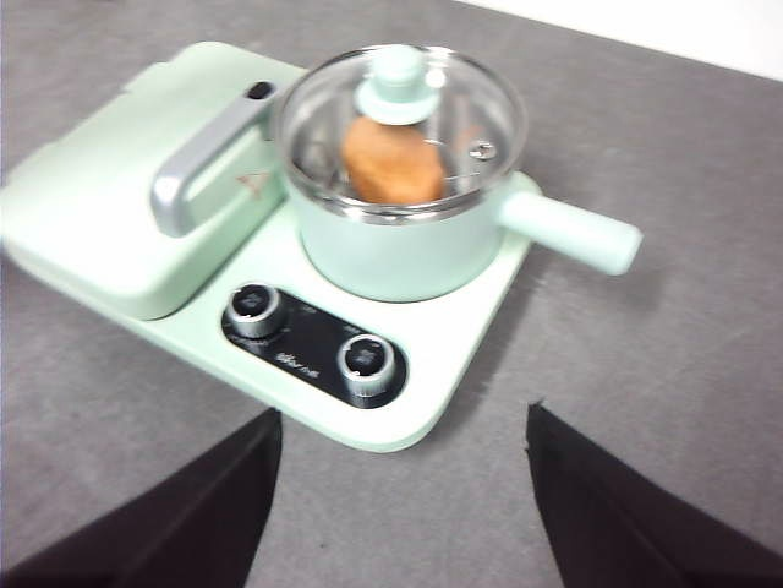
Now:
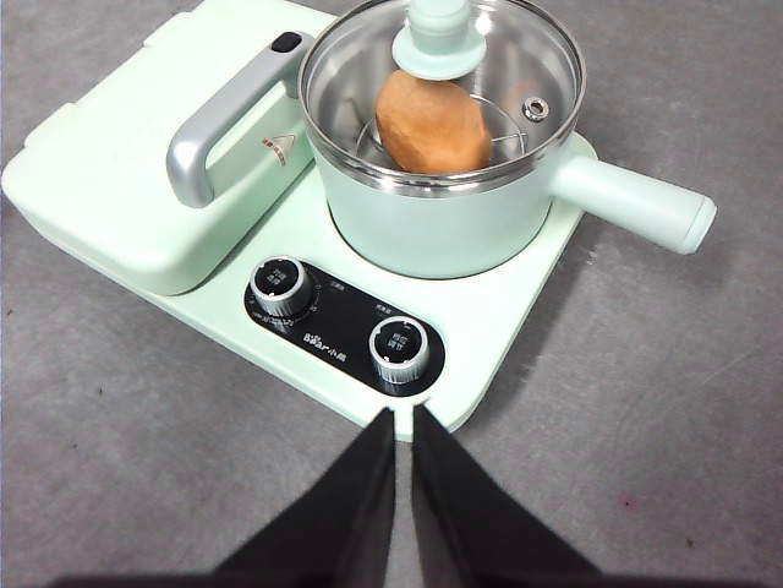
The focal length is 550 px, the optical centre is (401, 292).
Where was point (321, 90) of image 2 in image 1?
[294, 132]
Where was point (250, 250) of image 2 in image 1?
[226, 277]
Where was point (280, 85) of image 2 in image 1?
[255, 128]
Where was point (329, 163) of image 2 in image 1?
[302, 196]
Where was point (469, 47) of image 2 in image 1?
[424, 97]
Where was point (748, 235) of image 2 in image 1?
[677, 264]
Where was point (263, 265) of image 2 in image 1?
[240, 289]
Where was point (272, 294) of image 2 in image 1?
[248, 316]
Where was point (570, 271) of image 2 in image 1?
[522, 297]
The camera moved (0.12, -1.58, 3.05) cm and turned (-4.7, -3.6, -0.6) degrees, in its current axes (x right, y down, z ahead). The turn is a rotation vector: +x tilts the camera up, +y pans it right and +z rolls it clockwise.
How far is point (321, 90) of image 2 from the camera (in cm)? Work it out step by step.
Same point in image 1: (294, 132)
Lens distortion: small
With the camera's turn undone = (294, 132) rotated by (4.7, 3.6, 0.6) degrees = (329, 83)
Parallax in x = 329 - 321 = 8 px, too small to triangulate
Depth ≈ 32.4 cm
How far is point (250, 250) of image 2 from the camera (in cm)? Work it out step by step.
Same point in image 1: (226, 277)
Lens distortion: small
With the camera's turn undone = (226, 277) rotated by (4.7, 3.6, 0.6) degrees = (263, 231)
Parallax in y = 231 - 250 = -19 px
Pixels from centre = 231 - 292 = -61 px
Depth = (focal length · move down - pixels from centre · move ahead) / parallax = (550 · (-1.58) - (-61) · 3.05) / (-19) = (-869 - (-186.05)) / (-19) = -682.95 / (-19) = 35.9 cm
